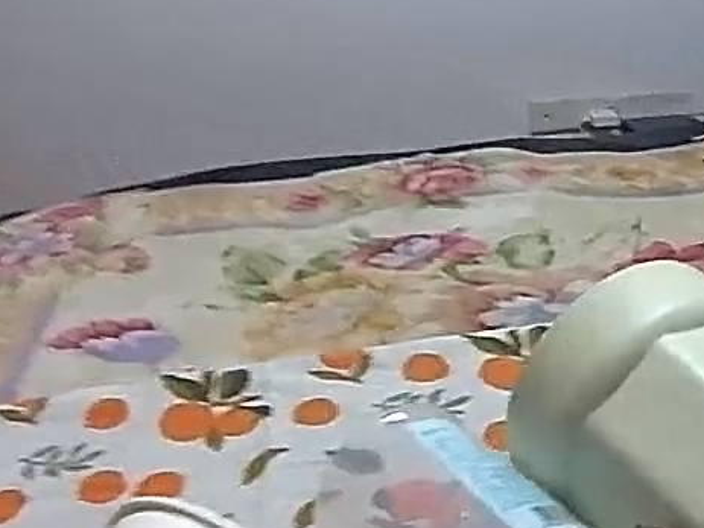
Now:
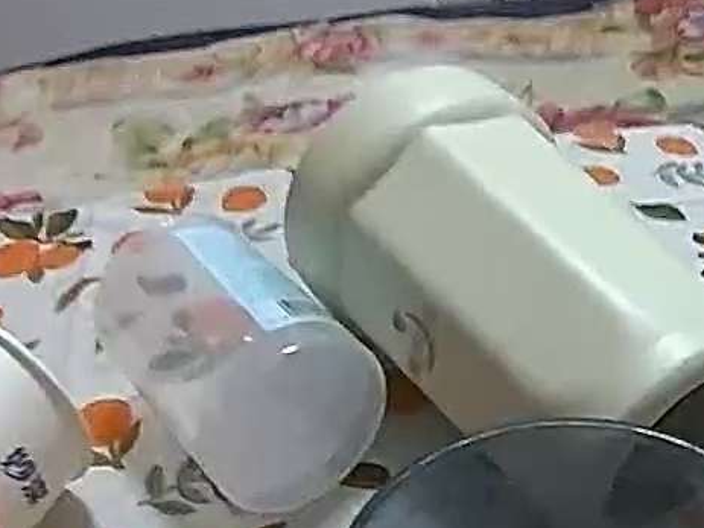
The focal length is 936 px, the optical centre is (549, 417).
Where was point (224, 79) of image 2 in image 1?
[330, 210]
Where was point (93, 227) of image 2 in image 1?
[269, 391]
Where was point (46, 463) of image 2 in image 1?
out of view
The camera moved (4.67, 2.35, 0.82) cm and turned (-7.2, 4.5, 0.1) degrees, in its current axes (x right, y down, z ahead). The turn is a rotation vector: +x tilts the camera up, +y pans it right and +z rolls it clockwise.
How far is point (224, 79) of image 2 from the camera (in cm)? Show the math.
Match in image 1: (330, 210)
Lens distortion: too large to triangulate
Estimated depth: about 116.6 cm
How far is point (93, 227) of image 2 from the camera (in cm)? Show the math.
Match in image 1: (269, 391)
Lens distortion: too large to triangulate
Estimated depth: about 36.1 cm
